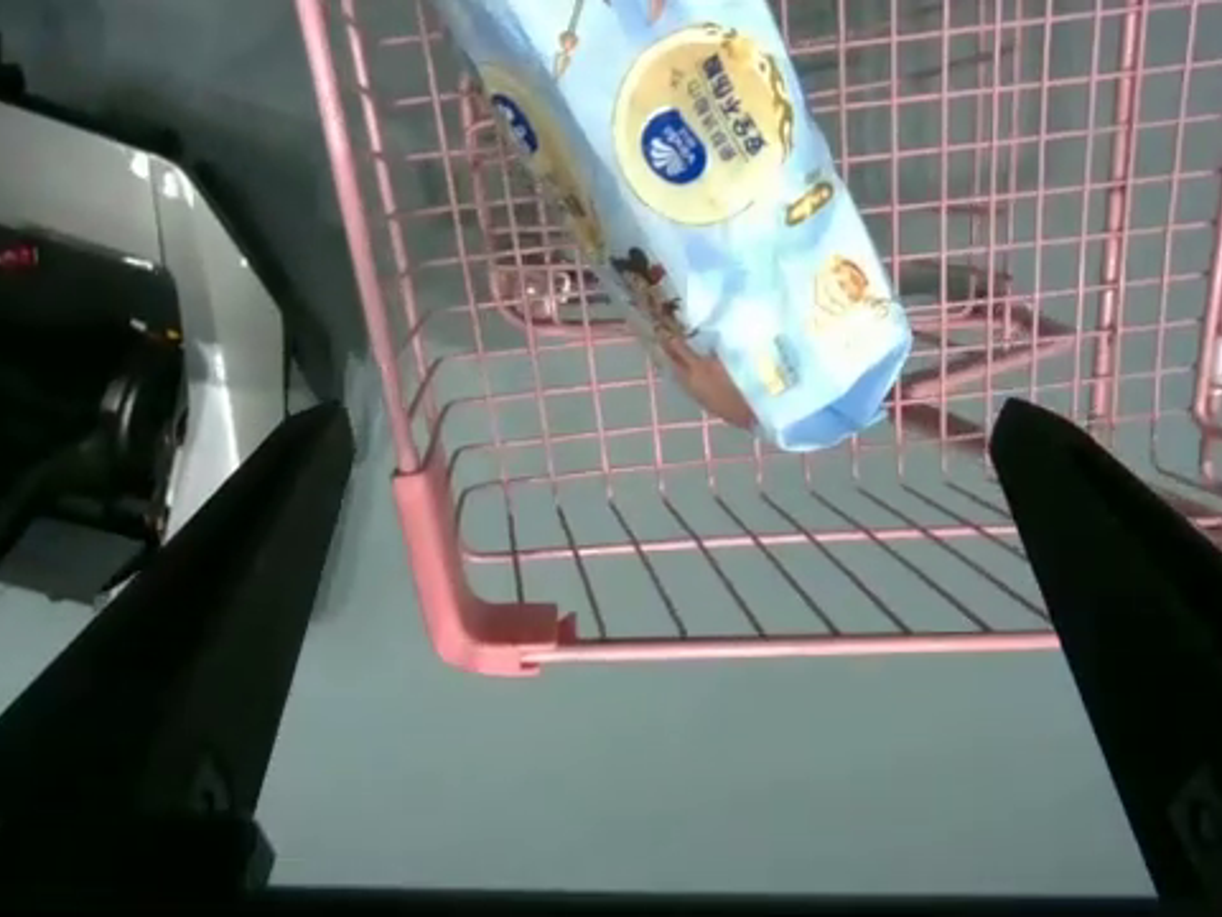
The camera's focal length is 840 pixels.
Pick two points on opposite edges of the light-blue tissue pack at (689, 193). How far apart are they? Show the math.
Real span ~ 9.0 cm
Edge pixels: (586, 252), (814, 122)
Span in pixels = sqrt((814 - 586)**2 + (252 - 122)**2) = 262 px
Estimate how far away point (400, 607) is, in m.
1.103
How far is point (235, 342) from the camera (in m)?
0.784
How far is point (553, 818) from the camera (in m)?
1.284
